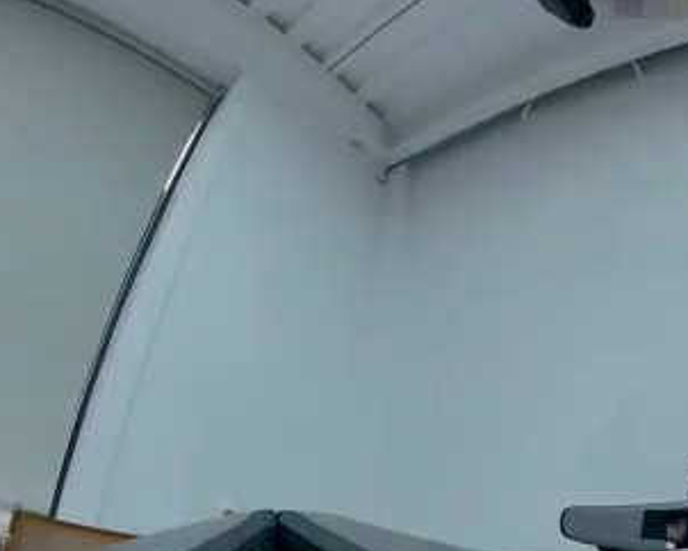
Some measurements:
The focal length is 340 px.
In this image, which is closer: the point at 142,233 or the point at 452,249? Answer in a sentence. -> The point at 142,233 is nearer the lens.
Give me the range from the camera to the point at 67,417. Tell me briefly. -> Maybe 2.6 feet.
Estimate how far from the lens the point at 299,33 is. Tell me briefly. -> Around 5.4 feet.
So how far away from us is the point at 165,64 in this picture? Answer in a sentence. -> The camera is 4.6 feet from the point at 165,64.
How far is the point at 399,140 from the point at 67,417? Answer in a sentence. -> I get 6.9 feet.
